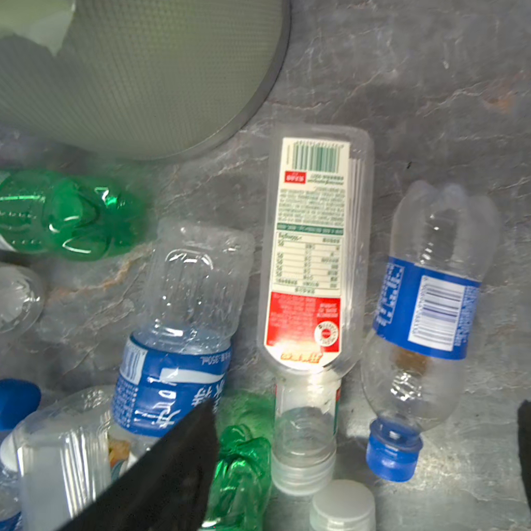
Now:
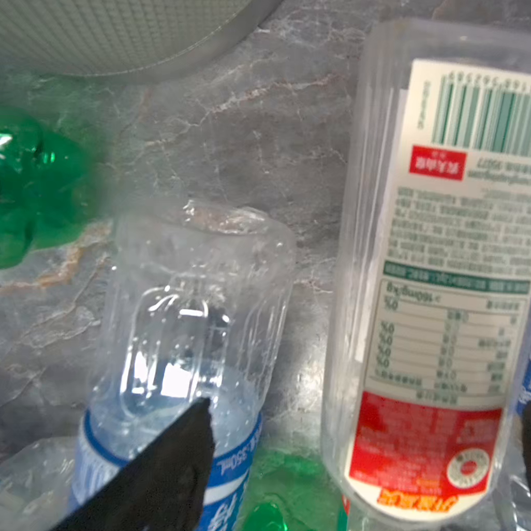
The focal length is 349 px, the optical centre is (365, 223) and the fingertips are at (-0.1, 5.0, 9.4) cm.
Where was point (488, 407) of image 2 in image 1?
[332, 296]
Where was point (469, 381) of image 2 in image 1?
[319, 280]
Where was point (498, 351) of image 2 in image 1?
[332, 264]
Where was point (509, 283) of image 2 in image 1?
[332, 229]
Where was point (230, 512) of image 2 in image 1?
[208, 398]
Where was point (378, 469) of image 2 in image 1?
[279, 336]
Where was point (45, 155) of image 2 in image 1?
[121, 200]
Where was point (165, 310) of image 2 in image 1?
[179, 262]
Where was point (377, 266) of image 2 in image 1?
[274, 226]
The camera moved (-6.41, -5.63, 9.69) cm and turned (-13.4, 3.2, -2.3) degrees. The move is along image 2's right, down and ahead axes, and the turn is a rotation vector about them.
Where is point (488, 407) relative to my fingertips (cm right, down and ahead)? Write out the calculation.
Same point in image 1: (332, 296)
Lens distortion: small
Corrected for the turn = (332, 296) rotated by (13.4, -3.2, 2.3) degrees = (312, 212)
Shift in y = 212 − 407 = -195 px
Pixels from centre = 212 − 223 = -11 px
Depth = (focal length × move down − pixels from centre × move ahead) ÷ shift = (349 × (-5.63) − (-11) × 9.69) ÷ (-195) = (-1964.87 − (-106.59)) ÷ (-195) = -1858.28 ÷ (-195) = 9.5 cm
Right of the camera ≈ 3.3 cm
Down from the camera ≈ 4.7 cm
Offset = (right, down, depth) − fingertips = (3.3, 4.7, 9.5) − (-0.1, 5.0, 9.4) = (3.4, -0.3, 0.1) cm
Between the fingers? maybe
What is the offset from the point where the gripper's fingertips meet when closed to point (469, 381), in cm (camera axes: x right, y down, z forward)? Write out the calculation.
Same point in image 1: (319, 280)
Lens distortion: small
Corrected for the turn = (319, 280) rotated by (13.4, -3.2, 2.3) degrees = (299, 196)
Shift in y = 196 − 381 = -185 px
Pixels from centre = 196 − 223 = -27 px
Depth = (focal length × move down − pixels from centre × move ahead) ÷ shift = (349 × (-5.63) − (-27) × 9.69) ÷ (-185) = (-1964.87 − (-261.63)) ÷ (-185) = -1703.24 ÷ (-185) = 9.2 cm
Right of the camera ≈ 2.7 cm
Down from the camera ≈ 3.9 cm
Offset = (right, down, depth) − fingertips = (2.7, 3.9, 9.2) − (-0.1, 5.0, 9.4) = (2.8, -1.1, -0.2) cm
Between the fingers? maybe
